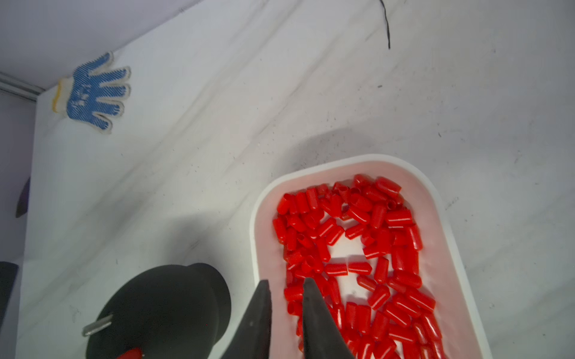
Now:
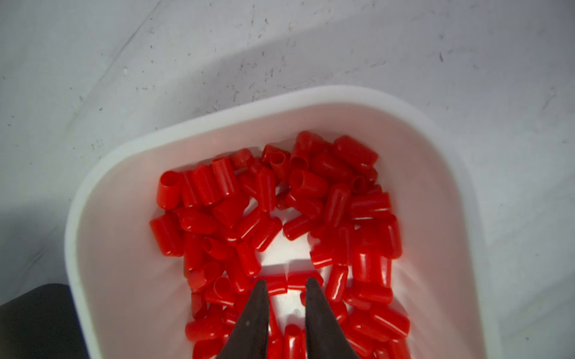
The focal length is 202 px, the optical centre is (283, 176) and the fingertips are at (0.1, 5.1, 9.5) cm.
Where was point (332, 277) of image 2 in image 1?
[378, 266]
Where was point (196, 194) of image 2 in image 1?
[297, 207]
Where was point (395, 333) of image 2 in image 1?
[426, 310]
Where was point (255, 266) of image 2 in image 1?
[327, 255]
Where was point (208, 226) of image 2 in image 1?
[301, 227]
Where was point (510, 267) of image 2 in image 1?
[515, 272]
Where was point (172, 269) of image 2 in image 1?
[277, 251]
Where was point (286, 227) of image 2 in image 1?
[347, 231]
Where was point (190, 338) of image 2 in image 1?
[286, 297]
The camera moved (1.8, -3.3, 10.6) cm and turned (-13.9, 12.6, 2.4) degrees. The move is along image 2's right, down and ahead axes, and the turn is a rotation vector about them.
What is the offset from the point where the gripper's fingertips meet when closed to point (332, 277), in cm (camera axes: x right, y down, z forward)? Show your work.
In image 1: (378, 266)
Lens distortion: small
Without the rotation = (378, 266) rotated by (13.9, -12.6, -2.4) degrees = (326, 205)
Shift in y = 205 - 277 = -72 px
Pixels from centre = 205 - 176 = 29 px
Depth = (focal length × move down - pixels from centre × move ahead) / shift = (202 × (-3.3) - 29 × 10.6) / (-72) = (-666.6 - 307.4) / (-72) = -974 / (-72) = 13.5 cm
Right of the camera ≈ 3.3 cm
Down from the camera ≈ 6.3 cm
From the fingertips = (right, down, depth) - fingertips = (3.3, 6.3, 13.5) - (0.1, 5.1, 9.5) = (3.2, 1.2, 4.0) cm
Between the fingers? no
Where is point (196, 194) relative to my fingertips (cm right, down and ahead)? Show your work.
In image 1: (297, 207)
Lens distortion: small
Without the rotation = (297, 207) rotated by (13.9, -12.6, -2.4) degrees = (252, 158)
Shift in x = 252 - 196 = 56 px
Pixels from centre = 252 - 283 = -31 px
Depth = (focal length × move right - pixels from centre × move ahead) / shift = (202 × 1.8 - (-31) × 10.6) / 56 = (363.6 - (-328.6)) / 56 = 692.2 / 56 = 12.4 cm
Right of the camera = (x - centre x) × depth / focal length = (196 - 283) × 12.4 / 202 = -5.3 cm
Down from the camera = (y - centre y) × depth / focal length = (194 - 176) × 12.4 / 202 = 1.1 cm
From the fingertips = (right, down, depth) - fingertips = (-5.3, 1.1, 12.4) - (0.1, 5.1, 9.5) = (-5.4, -4.0, 2.9) cm
Between the fingers? no
